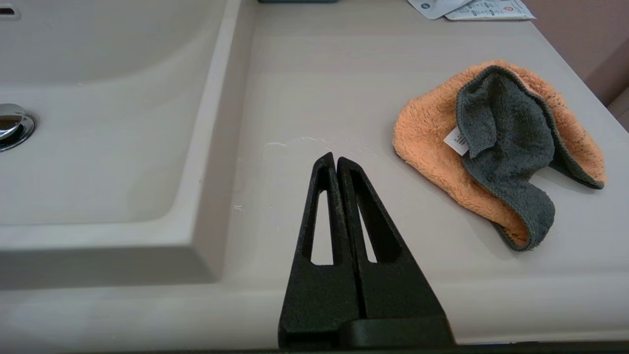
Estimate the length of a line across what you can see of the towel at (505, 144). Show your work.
True size ~ 12.1 cm
Endpoints: (458, 202), (552, 88)
Size in pixels = sqrt((552 - 458)**2 + (202 - 88)**2) = 148 px
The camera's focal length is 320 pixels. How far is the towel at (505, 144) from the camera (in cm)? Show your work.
Distance from the camera = focal length * true size / size in pixels = 320 * 12.1 / 148 = 26.2 cm
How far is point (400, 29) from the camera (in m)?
0.367
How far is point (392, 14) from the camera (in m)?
0.385
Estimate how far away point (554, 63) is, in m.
0.333
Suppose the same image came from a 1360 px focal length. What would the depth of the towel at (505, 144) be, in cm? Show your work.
Distance from the camera = focal length * true size / size in pixels = 1360 * 12.1 / 148 = 111.2 cm
